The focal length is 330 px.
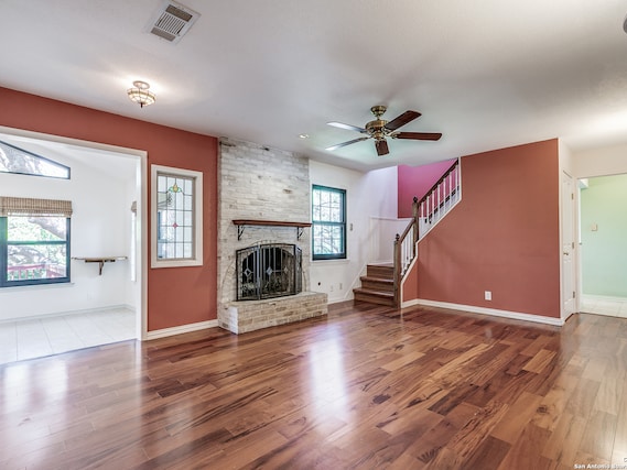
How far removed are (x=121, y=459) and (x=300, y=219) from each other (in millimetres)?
4184

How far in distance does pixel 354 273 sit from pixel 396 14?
206 inches

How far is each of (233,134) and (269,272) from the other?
2.13m

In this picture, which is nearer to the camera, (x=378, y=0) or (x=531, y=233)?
(x=378, y=0)

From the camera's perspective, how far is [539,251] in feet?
15.9

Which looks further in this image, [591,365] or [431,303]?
[431,303]

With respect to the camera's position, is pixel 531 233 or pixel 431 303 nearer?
pixel 531 233

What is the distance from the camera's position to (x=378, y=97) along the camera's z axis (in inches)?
131

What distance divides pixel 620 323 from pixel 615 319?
0.68 ft

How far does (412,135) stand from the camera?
348 centimetres

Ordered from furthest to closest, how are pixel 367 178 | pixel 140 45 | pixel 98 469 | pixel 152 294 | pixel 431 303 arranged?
pixel 367 178
pixel 431 303
pixel 152 294
pixel 140 45
pixel 98 469

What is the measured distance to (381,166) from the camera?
21.7 feet

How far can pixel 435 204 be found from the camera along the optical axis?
6.32 meters

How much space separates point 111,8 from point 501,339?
16.0ft

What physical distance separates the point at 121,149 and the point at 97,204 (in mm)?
2829

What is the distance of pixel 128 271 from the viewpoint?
6335 mm

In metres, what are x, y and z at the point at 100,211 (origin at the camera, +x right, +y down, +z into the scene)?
(-3.93, -0.43, 6.14)

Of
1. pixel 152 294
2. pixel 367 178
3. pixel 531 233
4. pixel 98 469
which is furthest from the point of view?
pixel 367 178

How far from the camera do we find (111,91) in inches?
128

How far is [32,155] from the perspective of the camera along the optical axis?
552cm

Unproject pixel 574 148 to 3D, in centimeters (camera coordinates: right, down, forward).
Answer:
(403, -134, 506)

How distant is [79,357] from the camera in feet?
11.6

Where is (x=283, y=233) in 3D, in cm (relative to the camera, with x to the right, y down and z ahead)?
(-49, -2, 544)
